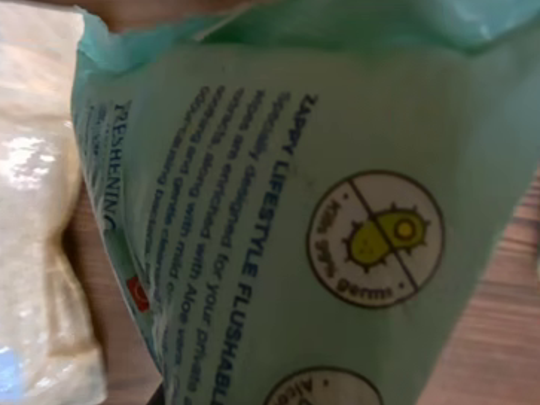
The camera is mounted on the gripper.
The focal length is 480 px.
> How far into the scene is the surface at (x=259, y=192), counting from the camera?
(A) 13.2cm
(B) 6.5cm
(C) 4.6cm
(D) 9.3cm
(B)
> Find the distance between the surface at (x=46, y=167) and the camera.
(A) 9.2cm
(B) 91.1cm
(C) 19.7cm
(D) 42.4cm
(C)
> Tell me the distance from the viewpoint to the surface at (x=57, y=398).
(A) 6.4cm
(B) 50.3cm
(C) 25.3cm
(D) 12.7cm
(C)
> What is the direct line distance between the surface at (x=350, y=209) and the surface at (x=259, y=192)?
1.2cm.
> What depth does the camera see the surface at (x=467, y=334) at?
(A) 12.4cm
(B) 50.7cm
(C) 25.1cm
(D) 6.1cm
(C)
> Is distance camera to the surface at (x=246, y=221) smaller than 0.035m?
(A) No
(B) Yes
(A)
